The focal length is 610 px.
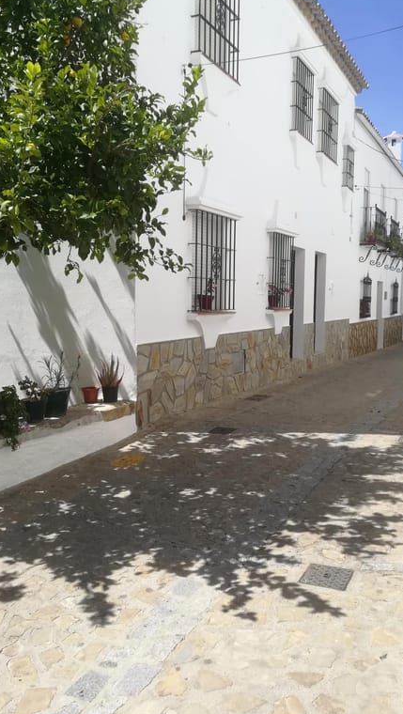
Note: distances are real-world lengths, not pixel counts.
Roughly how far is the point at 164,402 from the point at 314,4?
8529 millimetres

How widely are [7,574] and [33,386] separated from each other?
2119 mm

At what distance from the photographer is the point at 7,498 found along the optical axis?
4.76 meters

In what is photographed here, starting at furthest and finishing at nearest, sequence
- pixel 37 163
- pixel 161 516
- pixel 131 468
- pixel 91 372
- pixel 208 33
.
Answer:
1. pixel 208 33
2. pixel 91 372
3. pixel 131 468
4. pixel 161 516
5. pixel 37 163

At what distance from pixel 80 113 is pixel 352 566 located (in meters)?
3.02

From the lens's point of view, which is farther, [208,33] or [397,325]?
[397,325]

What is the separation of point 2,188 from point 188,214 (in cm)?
450

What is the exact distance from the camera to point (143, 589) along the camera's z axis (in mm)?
3328

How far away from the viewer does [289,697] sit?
243cm

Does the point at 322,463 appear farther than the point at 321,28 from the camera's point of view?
No

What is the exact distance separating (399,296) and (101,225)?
20.5 metres

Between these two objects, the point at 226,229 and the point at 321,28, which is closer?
the point at 226,229

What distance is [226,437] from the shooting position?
21.9 feet

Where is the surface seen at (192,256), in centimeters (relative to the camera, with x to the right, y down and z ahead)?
(-12, -128, 773)

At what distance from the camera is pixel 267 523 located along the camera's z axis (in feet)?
13.8

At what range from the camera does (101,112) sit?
3.32m

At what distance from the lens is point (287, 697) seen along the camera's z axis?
2434mm

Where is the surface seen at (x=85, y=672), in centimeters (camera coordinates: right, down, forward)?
(-49, 134, 263)

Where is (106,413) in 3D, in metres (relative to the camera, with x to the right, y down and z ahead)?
(-0.94, 0.56, 6.09)

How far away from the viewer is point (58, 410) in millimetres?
5680

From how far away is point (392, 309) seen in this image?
835 inches

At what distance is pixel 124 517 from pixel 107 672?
1.70 m

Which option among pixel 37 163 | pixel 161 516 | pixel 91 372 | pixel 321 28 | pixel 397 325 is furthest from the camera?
pixel 397 325
